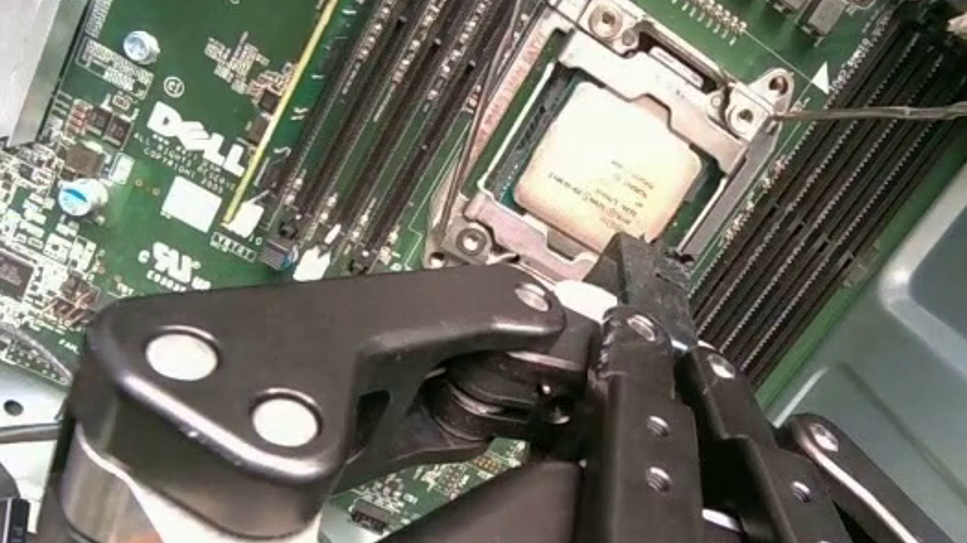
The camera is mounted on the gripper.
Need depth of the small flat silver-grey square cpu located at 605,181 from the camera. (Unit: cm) 20.3 cm
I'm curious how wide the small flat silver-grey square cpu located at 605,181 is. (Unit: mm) 43 mm
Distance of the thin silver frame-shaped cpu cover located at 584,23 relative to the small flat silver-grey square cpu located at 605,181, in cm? 4.2 cm
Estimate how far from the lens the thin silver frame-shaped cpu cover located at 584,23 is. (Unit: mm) 189 mm
